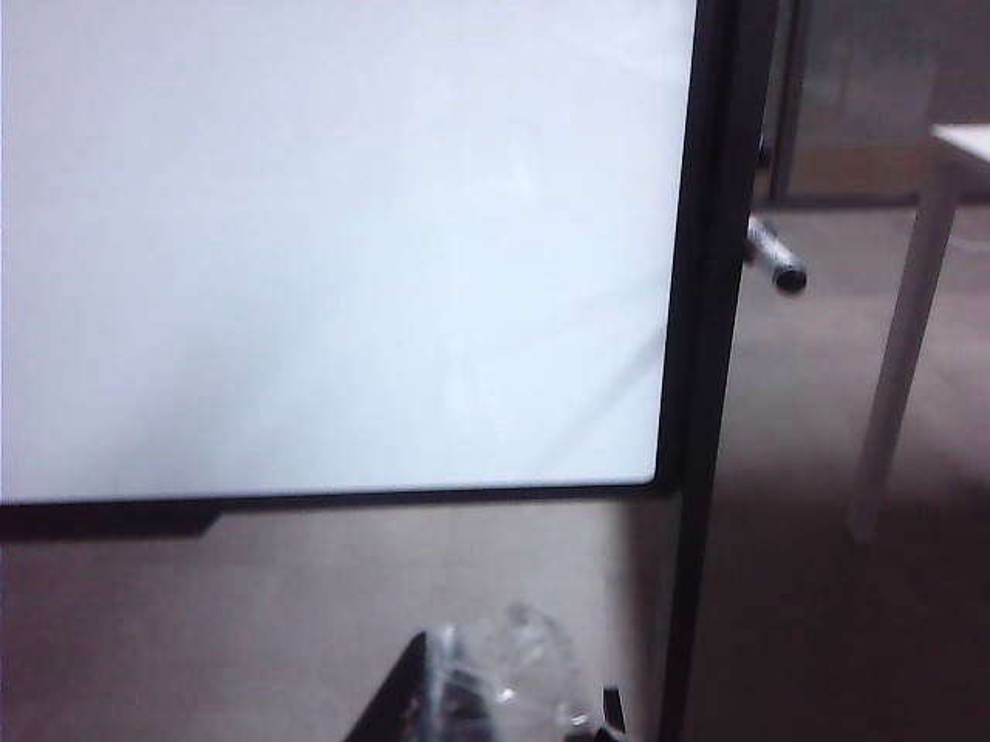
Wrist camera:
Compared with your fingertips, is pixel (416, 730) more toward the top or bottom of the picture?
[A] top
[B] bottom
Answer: B
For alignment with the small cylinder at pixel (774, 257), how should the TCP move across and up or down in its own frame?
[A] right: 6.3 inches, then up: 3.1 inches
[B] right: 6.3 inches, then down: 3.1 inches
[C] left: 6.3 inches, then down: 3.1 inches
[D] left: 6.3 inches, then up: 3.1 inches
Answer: B
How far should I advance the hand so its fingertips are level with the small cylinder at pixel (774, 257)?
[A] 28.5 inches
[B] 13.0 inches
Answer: B
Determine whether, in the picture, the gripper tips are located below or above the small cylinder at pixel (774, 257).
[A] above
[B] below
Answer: B
